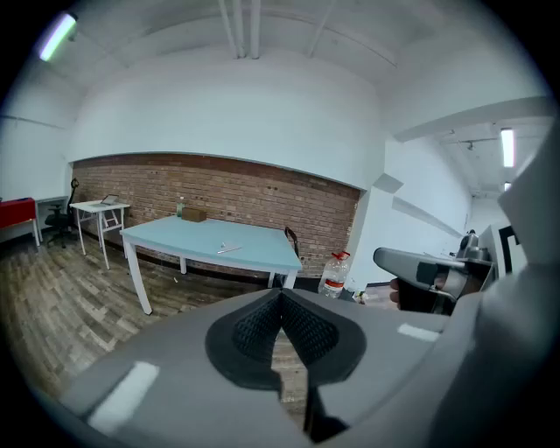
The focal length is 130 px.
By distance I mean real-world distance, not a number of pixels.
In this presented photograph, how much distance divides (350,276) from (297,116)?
192.6 cm

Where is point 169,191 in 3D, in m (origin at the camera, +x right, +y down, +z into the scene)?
(-1.251, -0.366, 1.224)

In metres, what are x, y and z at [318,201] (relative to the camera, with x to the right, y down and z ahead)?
(0.436, -0.244, 1.439)

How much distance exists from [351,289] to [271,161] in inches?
71.50

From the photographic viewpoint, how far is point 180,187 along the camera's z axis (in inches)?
48.74

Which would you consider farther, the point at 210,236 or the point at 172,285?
the point at 172,285

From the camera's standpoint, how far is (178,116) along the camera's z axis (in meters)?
0.962

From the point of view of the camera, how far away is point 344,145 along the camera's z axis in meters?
1.224

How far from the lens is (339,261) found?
3.864ft

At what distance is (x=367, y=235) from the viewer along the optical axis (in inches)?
54.44

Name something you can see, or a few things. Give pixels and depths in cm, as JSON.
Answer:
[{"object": "brown box", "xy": [194, 213], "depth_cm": 107.4}, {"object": "table", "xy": [255, 255], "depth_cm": 72.7}]

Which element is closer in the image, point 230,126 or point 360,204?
point 230,126

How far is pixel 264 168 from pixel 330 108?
39.68 inches

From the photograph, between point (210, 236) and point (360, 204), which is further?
point (360, 204)

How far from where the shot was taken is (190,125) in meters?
1.007

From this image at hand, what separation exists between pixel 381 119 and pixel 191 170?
240.8cm

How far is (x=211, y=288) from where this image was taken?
128.7cm

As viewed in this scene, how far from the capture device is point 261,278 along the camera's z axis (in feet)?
5.173
